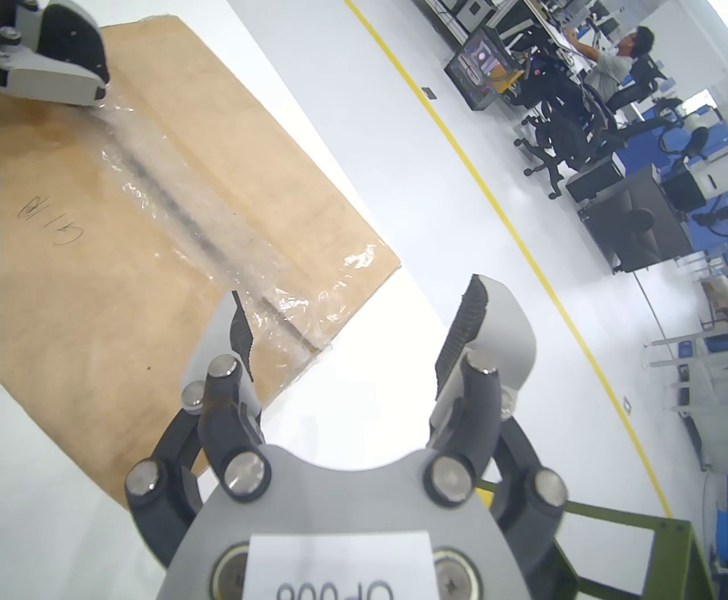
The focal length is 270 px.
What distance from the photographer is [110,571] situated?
8.14 inches

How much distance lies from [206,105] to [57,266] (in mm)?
162

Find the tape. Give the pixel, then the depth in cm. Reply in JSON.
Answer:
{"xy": [187, 211], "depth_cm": 18.3}

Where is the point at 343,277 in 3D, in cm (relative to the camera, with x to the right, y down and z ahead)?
(-0.7, -1.1, 21.9)

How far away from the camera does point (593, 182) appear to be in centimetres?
261.0

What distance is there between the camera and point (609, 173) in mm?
2484

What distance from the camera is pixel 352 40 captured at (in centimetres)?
176.9

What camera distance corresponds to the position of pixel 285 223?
0.699ft

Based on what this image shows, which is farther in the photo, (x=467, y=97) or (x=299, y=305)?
(x=467, y=97)

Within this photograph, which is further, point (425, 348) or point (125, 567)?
point (425, 348)

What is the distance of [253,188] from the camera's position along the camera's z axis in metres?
0.211

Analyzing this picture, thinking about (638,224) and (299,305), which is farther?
(638,224)

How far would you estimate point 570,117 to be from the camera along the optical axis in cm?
222.6

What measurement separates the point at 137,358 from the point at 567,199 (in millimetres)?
3642

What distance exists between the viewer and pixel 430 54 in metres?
2.261

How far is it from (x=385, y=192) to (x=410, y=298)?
112.6 centimetres

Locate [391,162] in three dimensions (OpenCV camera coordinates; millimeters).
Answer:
(226, -741, 1546)

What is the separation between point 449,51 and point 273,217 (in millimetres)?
3360
